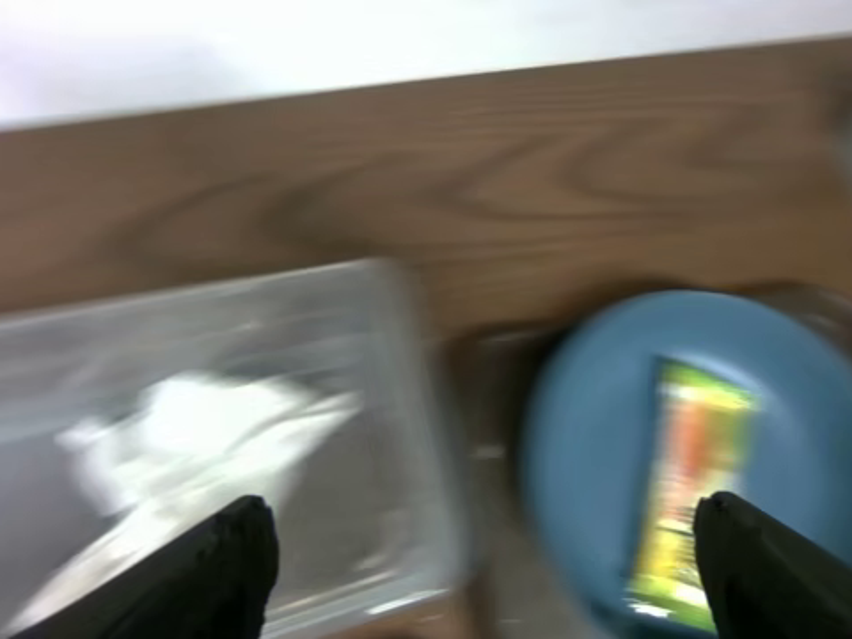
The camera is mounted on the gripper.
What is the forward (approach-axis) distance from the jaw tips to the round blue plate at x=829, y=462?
approx. 17.9 centimeters

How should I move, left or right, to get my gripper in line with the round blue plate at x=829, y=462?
right

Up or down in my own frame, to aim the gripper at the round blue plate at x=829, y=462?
down

